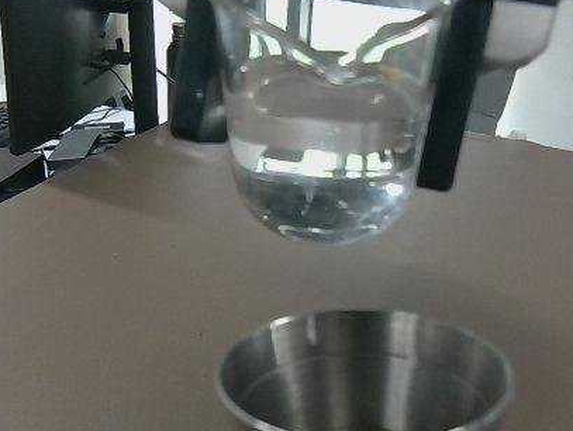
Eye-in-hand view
Q: I want to know how far the surface at (x=300, y=40) is from the camera. Use centimeters. Digits only.
A: 12.5
Q: Who's farther from the camera here, the surface at (x=431, y=138) or the surface at (x=503, y=162)?
A: surface at (x=503, y=162)
Q: I want to know how far the surface at (x=68, y=26) is from the surface at (x=300, y=40). Use centimeters. Digits only.
A: 91.4
Q: I need the actual distance from the surface at (x=431, y=138) to the surface at (x=313, y=206), not the on-screen one. Use centimeters. Digits only.
A: 3.2
Q: the surface at (x=313, y=206) vs the surface at (x=528, y=333), which is further away
A: surface at (x=528, y=333)
Q: Is the surface at (x=68, y=26) out past 200 centimetres from the camera?
A: Nope
